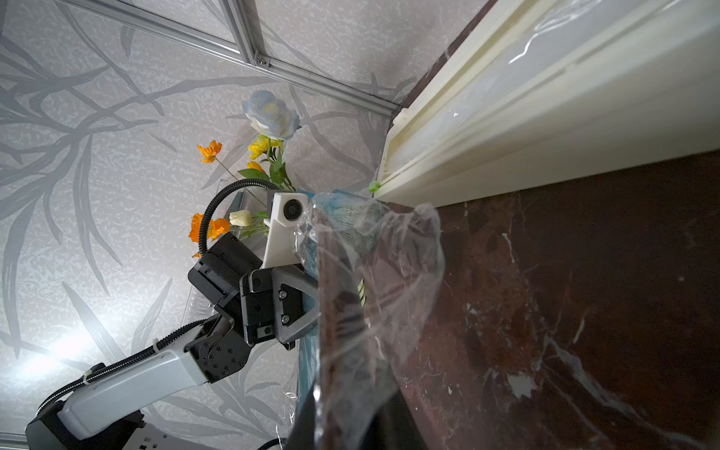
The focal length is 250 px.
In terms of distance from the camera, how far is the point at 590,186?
0.15m

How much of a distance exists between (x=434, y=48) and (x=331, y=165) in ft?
1.18

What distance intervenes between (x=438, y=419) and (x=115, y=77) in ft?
3.02

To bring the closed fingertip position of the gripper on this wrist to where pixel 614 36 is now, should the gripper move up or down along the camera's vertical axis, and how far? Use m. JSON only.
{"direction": "up", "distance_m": 0.108}

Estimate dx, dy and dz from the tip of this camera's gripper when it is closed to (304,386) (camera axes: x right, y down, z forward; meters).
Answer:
(-0.078, 0.195, 0.321)

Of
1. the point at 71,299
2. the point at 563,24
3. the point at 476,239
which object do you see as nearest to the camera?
the point at 563,24

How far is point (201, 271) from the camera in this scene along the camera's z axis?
0.29 m

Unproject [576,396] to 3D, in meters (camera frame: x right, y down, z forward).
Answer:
(0.120, 0.085, 0.134)

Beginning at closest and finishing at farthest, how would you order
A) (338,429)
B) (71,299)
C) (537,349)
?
(338,429) < (537,349) < (71,299)

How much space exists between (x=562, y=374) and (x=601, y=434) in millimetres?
26

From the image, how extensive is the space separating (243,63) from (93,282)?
64.7 centimetres

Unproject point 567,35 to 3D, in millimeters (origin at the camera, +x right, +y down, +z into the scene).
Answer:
(88, -73, 103)

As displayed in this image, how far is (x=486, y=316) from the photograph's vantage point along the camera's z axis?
207mm

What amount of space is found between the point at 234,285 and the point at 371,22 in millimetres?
475

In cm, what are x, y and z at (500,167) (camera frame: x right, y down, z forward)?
(9.8, -3.6, 16.6)

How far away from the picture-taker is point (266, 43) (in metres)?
0.60

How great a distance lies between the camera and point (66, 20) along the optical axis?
0.60 m

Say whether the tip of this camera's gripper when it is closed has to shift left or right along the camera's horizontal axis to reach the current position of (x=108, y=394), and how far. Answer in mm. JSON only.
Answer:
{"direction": "left", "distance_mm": 298}

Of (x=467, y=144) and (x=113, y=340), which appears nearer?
(x=467, y=144)

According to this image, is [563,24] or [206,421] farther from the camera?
[206,421]

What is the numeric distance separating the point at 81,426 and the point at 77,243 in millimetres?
517

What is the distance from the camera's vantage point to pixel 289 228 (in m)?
0.27

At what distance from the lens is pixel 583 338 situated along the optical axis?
5.42 inches

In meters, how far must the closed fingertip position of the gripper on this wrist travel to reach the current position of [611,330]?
0.13

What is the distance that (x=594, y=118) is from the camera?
101mm

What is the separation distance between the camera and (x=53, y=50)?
59.8 cm

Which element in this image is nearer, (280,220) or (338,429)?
(338,429)
